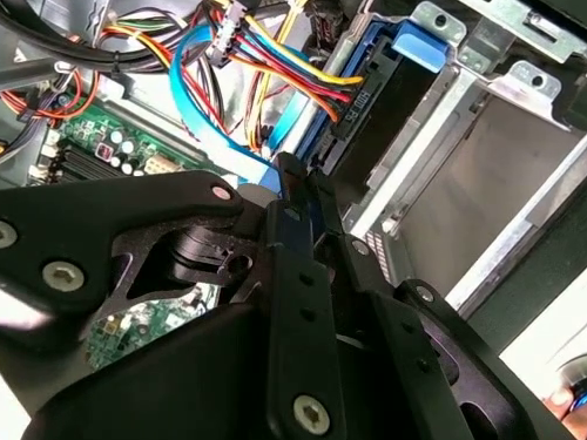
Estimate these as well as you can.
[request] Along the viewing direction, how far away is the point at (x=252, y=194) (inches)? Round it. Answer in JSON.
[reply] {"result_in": 5}
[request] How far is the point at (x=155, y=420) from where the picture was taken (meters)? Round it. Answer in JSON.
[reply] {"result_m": 0.06}
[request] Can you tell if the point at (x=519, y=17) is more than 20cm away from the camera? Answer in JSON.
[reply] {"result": false}
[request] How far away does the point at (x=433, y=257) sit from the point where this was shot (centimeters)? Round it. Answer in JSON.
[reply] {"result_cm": 26}
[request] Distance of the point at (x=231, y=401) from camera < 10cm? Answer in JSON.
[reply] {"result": true}
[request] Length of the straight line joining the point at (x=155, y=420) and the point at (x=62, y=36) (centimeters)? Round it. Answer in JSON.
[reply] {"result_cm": 24}
